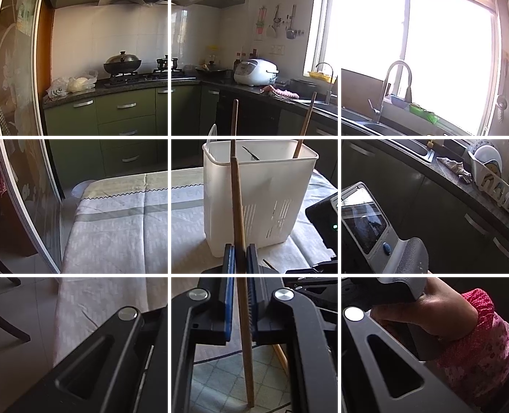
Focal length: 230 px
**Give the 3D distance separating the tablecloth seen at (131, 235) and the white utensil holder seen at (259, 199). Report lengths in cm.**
22.0 cm.

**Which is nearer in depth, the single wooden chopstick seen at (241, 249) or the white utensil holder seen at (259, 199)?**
The single wooden chopstick.

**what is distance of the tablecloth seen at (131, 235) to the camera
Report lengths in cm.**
32.8 cm.

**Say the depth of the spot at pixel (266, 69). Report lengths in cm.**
143.9 cm.

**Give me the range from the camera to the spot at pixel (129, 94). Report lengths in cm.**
128.3 cm.

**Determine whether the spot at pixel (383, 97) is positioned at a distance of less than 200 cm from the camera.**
Yes.

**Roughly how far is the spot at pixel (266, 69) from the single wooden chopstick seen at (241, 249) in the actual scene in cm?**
167.6 cm.

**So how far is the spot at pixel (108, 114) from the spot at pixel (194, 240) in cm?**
148.7 cm.

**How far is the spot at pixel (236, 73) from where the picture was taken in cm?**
148.6 cm.

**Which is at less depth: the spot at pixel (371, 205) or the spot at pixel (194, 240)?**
The spot at pixel (371, 205).

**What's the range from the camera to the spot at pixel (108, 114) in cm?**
125.5 cm.

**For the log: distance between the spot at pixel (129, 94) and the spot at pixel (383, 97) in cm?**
168.6 cm.

